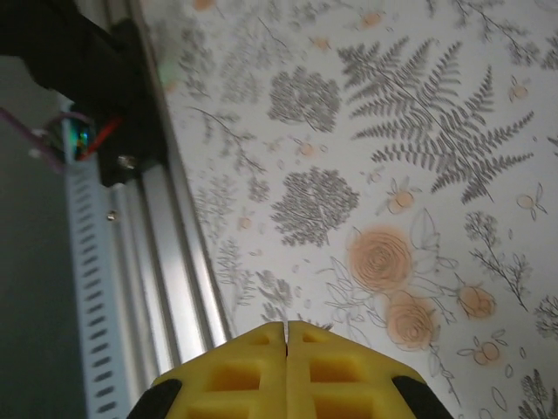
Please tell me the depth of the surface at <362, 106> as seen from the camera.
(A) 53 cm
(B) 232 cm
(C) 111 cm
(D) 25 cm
D

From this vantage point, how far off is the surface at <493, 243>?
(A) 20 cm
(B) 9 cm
A

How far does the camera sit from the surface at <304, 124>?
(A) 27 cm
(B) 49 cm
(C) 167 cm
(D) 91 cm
A

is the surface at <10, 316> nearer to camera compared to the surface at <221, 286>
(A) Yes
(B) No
B

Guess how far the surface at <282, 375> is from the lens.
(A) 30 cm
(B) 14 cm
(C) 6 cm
C

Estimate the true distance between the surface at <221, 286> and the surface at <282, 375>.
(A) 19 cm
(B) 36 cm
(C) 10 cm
A

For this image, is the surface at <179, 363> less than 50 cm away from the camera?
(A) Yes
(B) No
A

